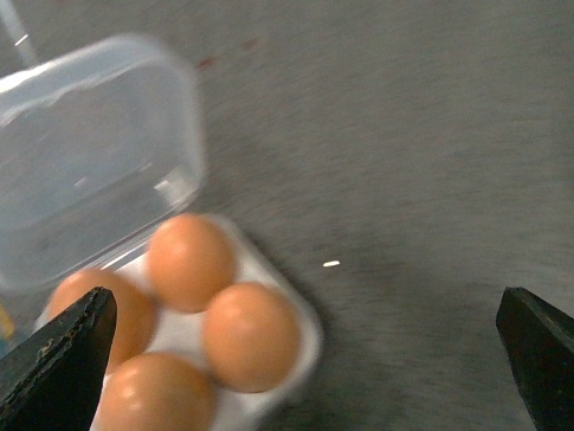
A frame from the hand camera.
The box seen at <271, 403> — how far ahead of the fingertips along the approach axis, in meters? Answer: 0.043 m.
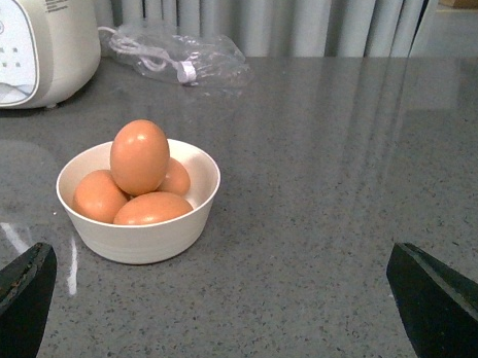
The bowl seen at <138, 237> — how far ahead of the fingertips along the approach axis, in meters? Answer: 0.124 m.
